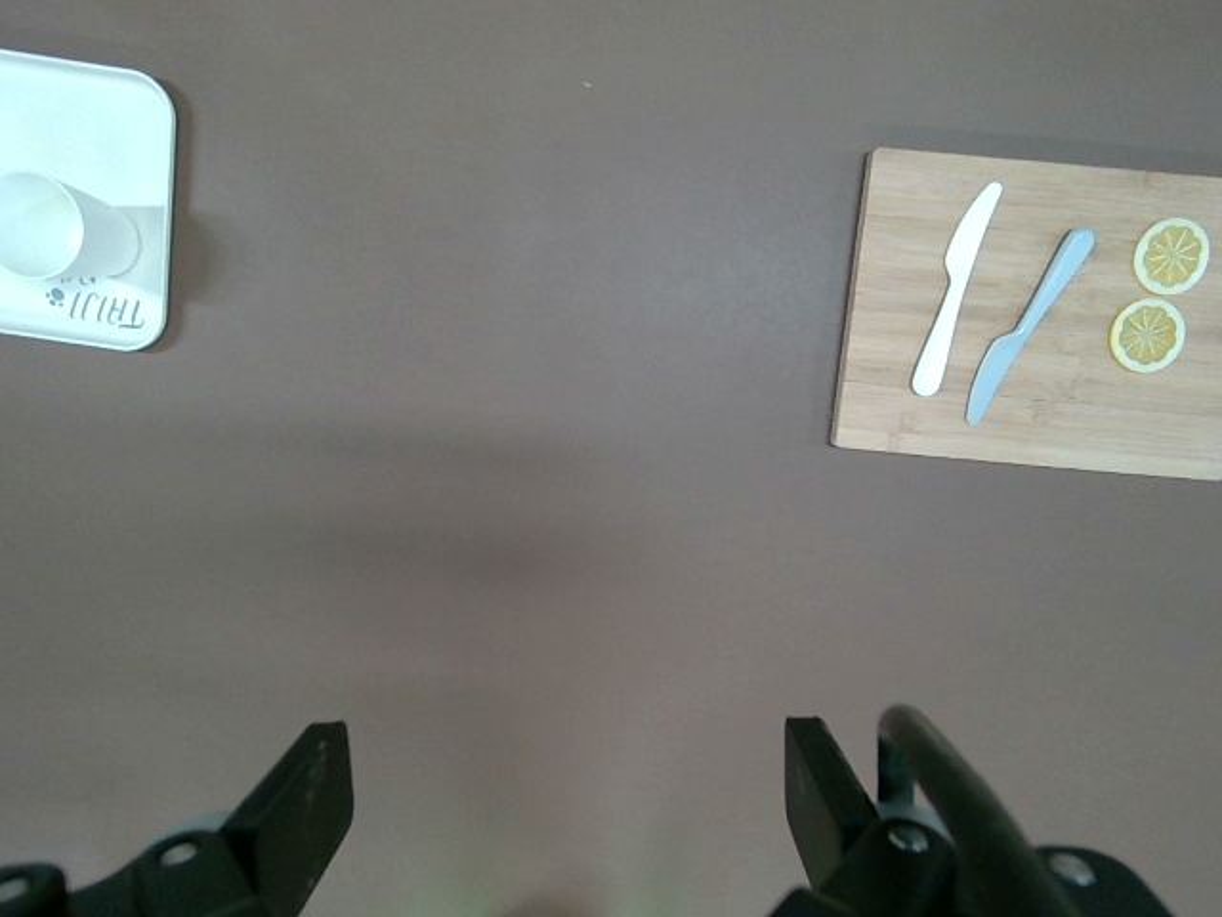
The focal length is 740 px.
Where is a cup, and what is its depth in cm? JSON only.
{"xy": [39, 226], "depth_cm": 60.2}
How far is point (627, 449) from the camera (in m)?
0.628
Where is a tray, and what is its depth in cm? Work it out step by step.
Pixel: (115, 316)
Opposite edges: (88, 63), (88, 344)
Size in pixels = 344 - 63 = 281 px
True size ≈ 22.1 cm
Distance = focal length × true size / size in pixels = 740 × 22.1 / 281 = 58.2 cm
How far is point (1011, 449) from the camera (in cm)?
60.9
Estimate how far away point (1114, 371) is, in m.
0.598
